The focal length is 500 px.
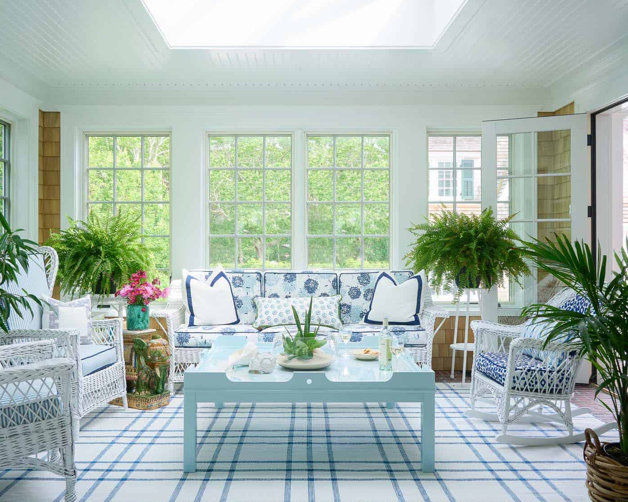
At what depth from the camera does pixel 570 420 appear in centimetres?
290

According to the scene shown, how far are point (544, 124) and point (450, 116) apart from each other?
0.93 meters

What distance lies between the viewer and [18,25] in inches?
131

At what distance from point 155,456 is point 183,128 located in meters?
3.16

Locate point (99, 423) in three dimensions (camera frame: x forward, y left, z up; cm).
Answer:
(328, 141, -114)

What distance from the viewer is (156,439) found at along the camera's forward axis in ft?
9.76

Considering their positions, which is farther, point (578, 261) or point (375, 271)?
point (375, 271)

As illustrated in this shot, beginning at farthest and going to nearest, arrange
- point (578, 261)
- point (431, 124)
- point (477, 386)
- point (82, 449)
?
1. point (431, 124)
2. point (477, 386)
3. point (82, 449)
4. point (578, 261)

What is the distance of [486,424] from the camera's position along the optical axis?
3.26 metres

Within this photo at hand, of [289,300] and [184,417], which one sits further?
[289,300]

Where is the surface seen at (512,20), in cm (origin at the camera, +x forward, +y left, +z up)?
(330, -132, 154)

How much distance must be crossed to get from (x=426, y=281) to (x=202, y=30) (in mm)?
2787

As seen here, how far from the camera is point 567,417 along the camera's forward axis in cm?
290

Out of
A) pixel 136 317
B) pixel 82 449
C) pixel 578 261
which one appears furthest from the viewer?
pixel 136 317

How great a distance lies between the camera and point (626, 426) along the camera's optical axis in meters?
2.06

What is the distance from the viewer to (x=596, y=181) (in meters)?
4.17

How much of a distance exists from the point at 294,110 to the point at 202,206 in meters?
1.30

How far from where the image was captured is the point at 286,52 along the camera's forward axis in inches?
151

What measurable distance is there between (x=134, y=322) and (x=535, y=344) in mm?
3036

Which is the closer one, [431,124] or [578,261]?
[578,261]

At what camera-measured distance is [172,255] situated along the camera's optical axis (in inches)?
190

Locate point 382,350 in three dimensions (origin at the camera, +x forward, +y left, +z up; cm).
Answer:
(279, -38, -56)

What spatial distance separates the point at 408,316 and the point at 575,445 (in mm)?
1615
